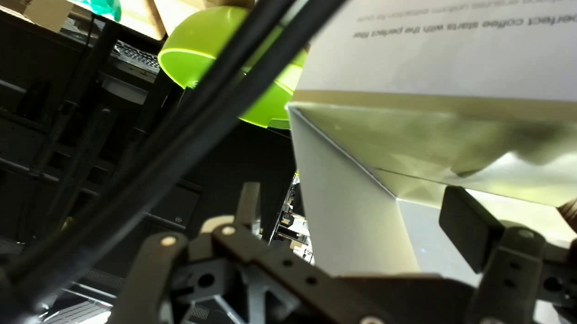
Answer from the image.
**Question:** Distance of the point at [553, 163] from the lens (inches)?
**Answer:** I'd say 4.3 inches.

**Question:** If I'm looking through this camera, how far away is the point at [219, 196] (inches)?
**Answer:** About 52.8 inches.

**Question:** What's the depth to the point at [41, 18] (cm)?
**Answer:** Depth: 165.8 centimetres.

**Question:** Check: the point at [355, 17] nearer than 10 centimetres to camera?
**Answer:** Nope.

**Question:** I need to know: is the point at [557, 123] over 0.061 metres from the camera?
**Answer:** Yep.

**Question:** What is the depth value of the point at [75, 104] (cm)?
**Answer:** Roughly 135.0 centimetres from the viewpoint.

